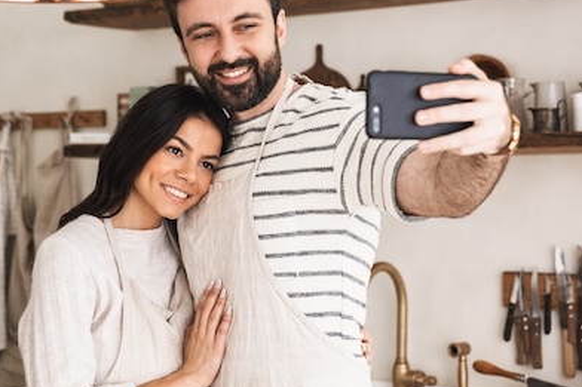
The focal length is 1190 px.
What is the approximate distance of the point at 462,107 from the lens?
150cm

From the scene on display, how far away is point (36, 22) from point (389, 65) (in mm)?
1342

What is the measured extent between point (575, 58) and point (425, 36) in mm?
420

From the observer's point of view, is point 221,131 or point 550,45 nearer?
point 221,131

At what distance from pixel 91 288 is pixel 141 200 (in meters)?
0.21

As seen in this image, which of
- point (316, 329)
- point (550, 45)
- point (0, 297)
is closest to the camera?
point (316, 329)

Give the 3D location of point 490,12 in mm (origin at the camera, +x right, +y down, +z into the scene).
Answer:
(526, -478, 3183)

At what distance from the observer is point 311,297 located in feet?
6.61

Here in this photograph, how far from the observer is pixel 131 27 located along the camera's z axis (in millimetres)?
3724

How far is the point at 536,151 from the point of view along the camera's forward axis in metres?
3.03

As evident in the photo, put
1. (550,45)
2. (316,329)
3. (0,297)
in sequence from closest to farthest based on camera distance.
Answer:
(316,329) → (550,45) → (0,297)

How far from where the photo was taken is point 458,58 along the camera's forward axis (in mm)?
3222

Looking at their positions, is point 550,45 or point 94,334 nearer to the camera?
point 94,334

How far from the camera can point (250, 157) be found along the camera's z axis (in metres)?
2.14

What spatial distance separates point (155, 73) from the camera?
378 cm

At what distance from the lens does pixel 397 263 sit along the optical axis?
3.36 metres

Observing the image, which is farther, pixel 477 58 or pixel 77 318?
pixel 477 58

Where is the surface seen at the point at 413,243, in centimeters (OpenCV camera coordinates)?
(34, 14, 333)

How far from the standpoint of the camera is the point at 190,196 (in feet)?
7.09

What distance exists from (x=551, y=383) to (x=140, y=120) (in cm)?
144

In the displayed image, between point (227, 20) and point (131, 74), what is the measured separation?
1770 mm

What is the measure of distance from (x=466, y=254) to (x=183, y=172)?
131cm

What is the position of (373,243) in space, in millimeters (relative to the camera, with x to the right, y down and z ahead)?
(145, 89, 2102)
